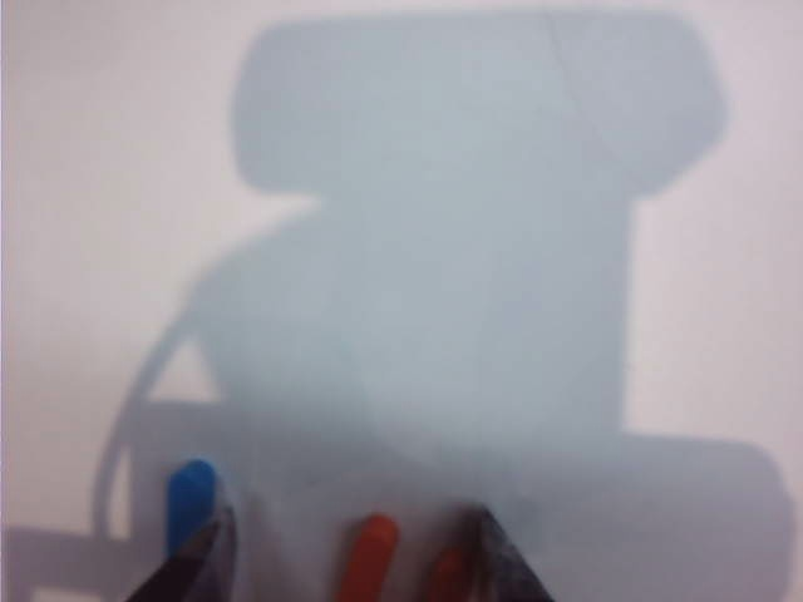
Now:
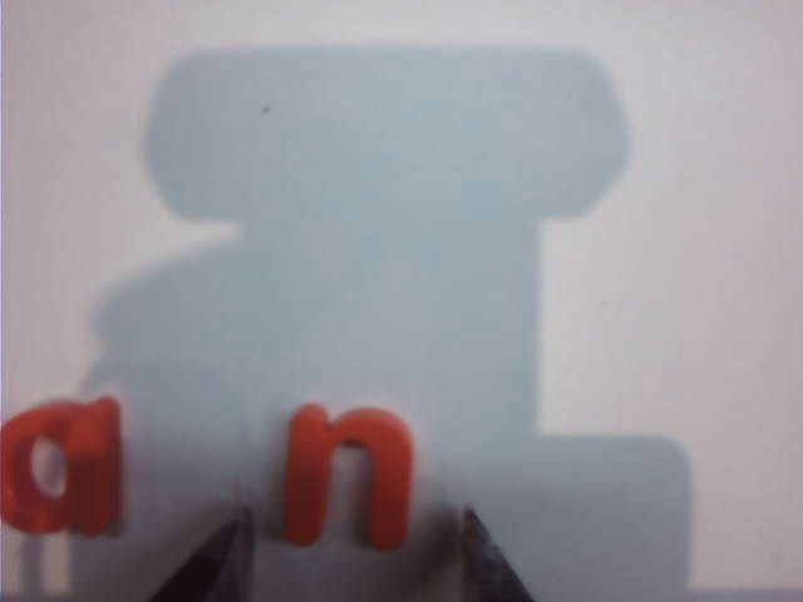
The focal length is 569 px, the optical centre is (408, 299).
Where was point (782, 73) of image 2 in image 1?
out of view
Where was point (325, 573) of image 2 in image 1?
out of view
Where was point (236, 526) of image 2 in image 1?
on the gripper
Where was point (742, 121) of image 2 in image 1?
out of view
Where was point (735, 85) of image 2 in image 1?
out of view
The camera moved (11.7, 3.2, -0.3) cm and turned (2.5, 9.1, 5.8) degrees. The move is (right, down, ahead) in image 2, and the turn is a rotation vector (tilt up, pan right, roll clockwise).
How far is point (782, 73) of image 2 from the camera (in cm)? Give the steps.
In image 1: out of view, so can't triangulate
Estimated depth ≈ 9.9 cm
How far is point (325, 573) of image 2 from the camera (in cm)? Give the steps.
In image 1: out of view, so can't triangulate
Estimated depth ≈ 10.4 cm
